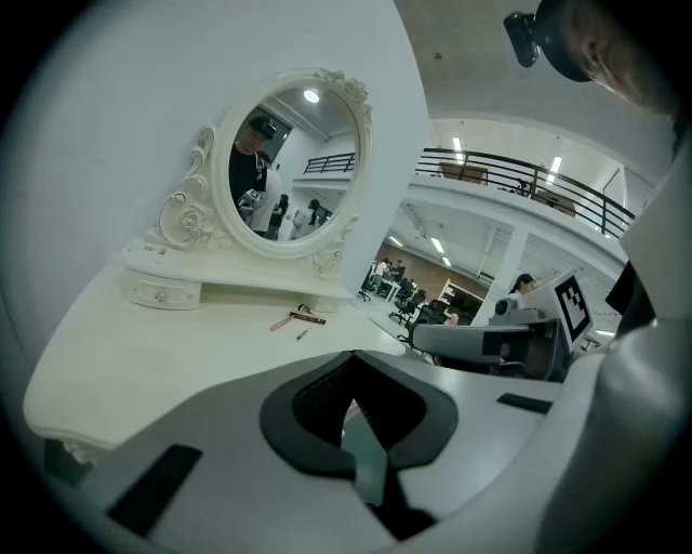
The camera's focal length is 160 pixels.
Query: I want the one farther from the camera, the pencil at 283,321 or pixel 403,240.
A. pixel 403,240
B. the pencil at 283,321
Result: A.
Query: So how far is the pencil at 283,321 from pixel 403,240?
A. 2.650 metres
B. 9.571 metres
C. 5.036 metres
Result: C.
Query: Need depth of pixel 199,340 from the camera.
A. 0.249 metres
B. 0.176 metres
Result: A.
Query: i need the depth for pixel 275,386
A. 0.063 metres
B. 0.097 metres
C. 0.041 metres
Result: A.
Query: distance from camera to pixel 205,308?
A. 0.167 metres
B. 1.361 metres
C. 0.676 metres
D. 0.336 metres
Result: D.
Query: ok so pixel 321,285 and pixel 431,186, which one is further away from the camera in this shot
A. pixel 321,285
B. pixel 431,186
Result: B.
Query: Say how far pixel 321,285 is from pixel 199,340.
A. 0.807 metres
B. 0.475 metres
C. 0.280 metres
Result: B.
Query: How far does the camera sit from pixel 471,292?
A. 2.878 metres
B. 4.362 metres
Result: B.
